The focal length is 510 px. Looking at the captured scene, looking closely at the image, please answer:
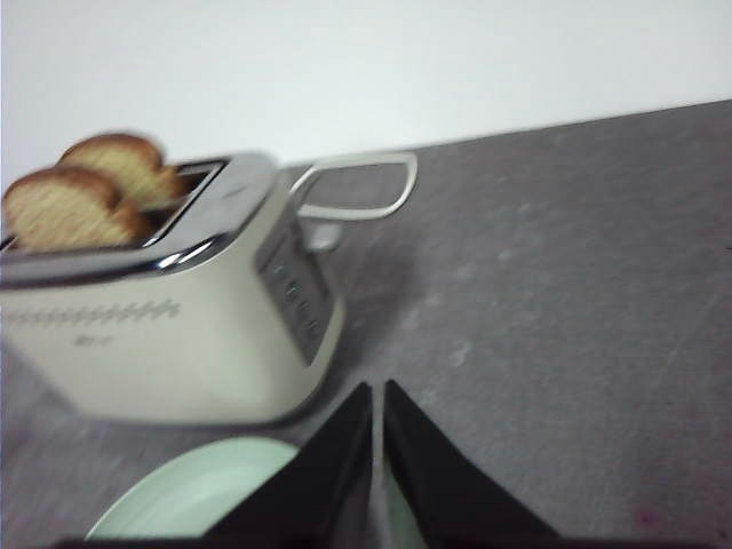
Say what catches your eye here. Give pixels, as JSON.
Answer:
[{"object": "power cord", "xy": [357, 214]}]

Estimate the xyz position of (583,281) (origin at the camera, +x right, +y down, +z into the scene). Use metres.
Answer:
(0.184, 0.008, 0.456)

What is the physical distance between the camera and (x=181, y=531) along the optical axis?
0.36 m

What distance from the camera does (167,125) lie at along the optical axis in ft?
2.76

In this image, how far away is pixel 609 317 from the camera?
0.42 meters

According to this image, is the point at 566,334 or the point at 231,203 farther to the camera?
the point at 566,334

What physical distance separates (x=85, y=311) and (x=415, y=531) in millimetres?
333

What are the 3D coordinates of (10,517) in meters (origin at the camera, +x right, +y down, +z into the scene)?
(-0.299, 0.201, 0.420)

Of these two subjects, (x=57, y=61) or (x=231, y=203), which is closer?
(x=231, y=203)

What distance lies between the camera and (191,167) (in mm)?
413

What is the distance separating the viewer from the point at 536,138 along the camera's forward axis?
68.9cm

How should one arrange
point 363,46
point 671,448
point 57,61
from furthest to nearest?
1. point 57,61
2. point 363,46
3. point 671,448

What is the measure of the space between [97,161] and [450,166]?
440 millimetres

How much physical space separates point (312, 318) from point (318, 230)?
0.231 ft

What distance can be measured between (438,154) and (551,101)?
161mm

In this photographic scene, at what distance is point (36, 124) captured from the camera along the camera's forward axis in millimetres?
897

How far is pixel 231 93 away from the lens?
777mm

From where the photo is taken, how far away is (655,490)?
1.002ft
